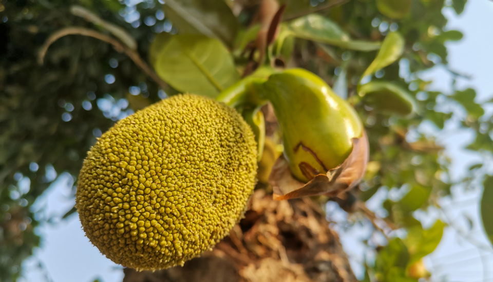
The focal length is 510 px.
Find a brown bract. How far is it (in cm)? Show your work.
Pixel: (321, 181)
Endpoints: (273, 189), (366, 162)
Size in pixels = √((366 - 273)² + (189 - 162)²) = 97 px
Physical size ≈ 7.1 cm
Distance from the camera = focal length · physical size / size in pixels = 510 · 7.1 / 97 = 37.3 cm
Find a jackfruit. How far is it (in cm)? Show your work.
Pixel: (167, 182)
Endpoints: (93, 243), (244, 120)
Size in pixels = √((244 - 93)² + (243 - 120)²) = 195 px
Physical size ≈ 12.7 cm
Distance from the camera = focal length · physical size / size in pixels = 510 · 12.7 / 195 = 33.2 cm
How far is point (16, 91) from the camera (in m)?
0.55
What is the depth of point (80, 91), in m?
0.58
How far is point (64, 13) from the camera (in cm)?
53.7
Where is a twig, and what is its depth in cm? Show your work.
Pixel: (107, 40)
Endpoints: (52, 34), (166, 84)
Size in pixels = √((166 - 52)² + (84 - 34)²) = 124 px
Physical size ≈ 13.1 cm
Distance from the camera = focal length · physical size / size in pixels = 510 · 13.1 / 124 = 53.9 cm
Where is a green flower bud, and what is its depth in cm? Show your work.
Pixel: (312, 122)
Endpoints: (287, 71), (333, 168)
Size in pixels = √((333 - 287)² + (168 - 71)²) = 107 px
Physical size ≈ 7.9 cm
Distance from the camera = focal length · physical size / size in pixels = 510 · 7.9 / 107 = 37.7 cm
